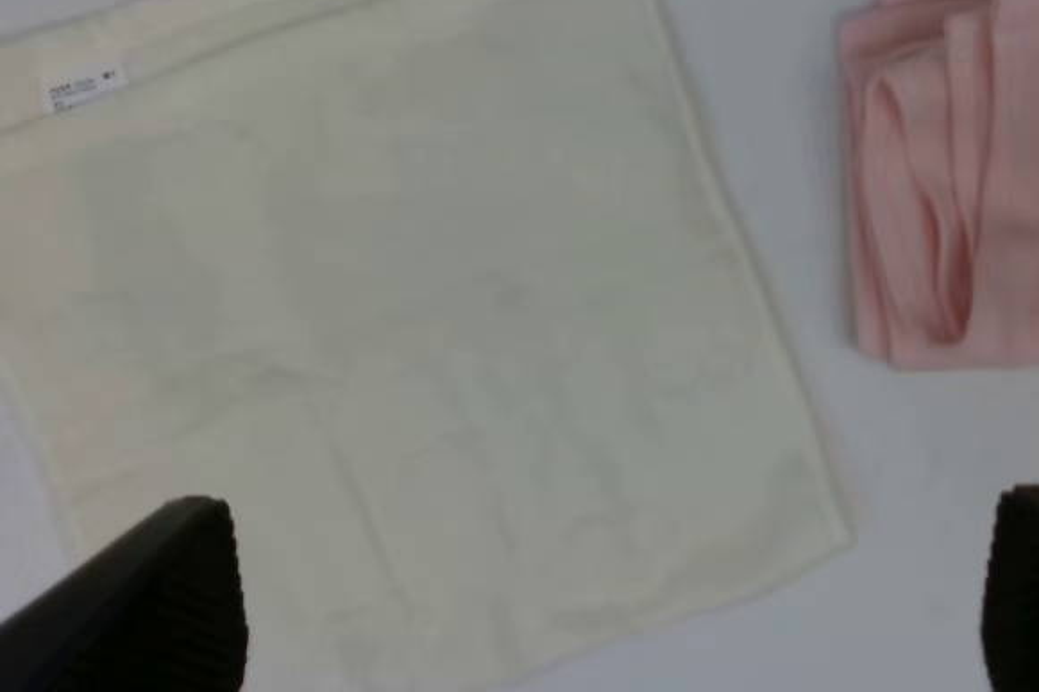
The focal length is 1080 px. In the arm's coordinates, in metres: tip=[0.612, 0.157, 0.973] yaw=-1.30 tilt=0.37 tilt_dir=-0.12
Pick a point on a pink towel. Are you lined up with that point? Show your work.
Pink towel: at (1002, 192)
Going straight down, the gripper lands at: (481, 315)
Error right in the image: about 0.172 m
Error up in the image: about 0.040 m
Image right, in the arm's axes = (cos(yaw), sin(yaw)) = (cos(-1.30), sin(-1.30)) = (0.267, -0.964)
Image up, in the arm's axes = (-sin(yaw), cos(yaw)) = (0.964, 0.267)
Move = error right * image right + error up * image up = 0.172 * (0.267, -0.964) + 0.040 * (0.964, 0.267) = (0.084, -0.155) m
Goal = tip + move = (0.612, 0.157) + (0.084, -0.155) = (0.696, 0.002) m
Length of the move = sqrt(0.084^2 + (-0.155)^2) = 0.176 m
Lined up (within 0.02 m)? 0.176 >= 0.02, so no
